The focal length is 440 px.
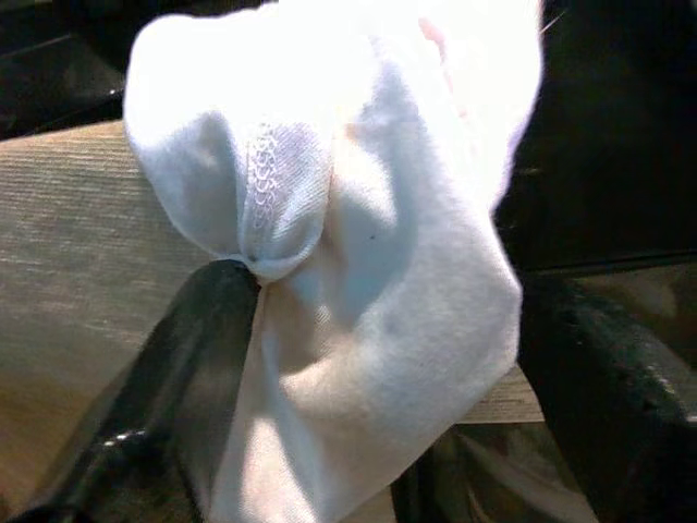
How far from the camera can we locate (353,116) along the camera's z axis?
8.0 centimetres

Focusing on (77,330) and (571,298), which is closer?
(571,298)

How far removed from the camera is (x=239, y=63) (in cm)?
8.7

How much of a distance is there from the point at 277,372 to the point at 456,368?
0.044 metres

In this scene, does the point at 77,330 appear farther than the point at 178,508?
Yes

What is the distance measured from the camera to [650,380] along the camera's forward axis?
0.200 ft

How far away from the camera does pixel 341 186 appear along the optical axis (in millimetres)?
82

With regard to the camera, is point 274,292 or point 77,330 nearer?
point 274,292

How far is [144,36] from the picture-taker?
0.334 ft

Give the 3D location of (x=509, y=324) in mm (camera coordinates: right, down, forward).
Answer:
(29, 12, 76)

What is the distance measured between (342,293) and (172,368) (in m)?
0.037

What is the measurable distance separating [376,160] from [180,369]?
0.047 meters

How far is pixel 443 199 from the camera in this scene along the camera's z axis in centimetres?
7.4

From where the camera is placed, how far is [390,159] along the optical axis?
7.8cm

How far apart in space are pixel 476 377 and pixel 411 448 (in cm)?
2.1

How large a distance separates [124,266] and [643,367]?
0.144 meters

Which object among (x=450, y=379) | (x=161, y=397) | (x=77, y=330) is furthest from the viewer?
(x=77, y=330)

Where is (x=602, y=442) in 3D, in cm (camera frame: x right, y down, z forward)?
(4.0, 2.9, 6.8)

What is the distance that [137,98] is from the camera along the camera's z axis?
92 mm

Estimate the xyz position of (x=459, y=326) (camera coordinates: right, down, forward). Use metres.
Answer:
(0.020, 0.012, 0.076)

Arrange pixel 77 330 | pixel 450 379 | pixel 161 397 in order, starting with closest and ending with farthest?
pixel 161 397 → pixel 450 379 → pixel 77 330

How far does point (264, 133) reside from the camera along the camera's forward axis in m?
0.079

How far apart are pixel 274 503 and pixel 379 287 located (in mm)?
64
